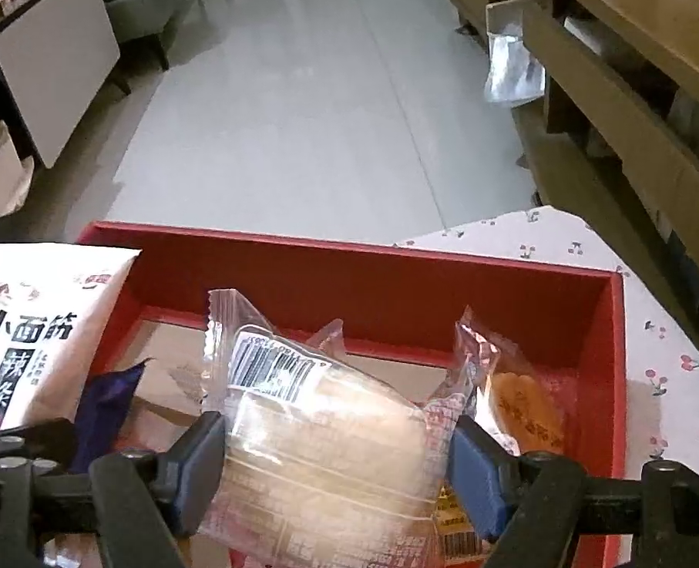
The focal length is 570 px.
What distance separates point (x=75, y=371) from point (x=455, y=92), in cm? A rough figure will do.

Approx. 108 centimeters

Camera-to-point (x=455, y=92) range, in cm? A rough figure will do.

Approx. 113 centimeters

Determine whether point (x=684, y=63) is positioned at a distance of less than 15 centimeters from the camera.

No

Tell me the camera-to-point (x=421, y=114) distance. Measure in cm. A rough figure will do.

Approx. 108 centimeters

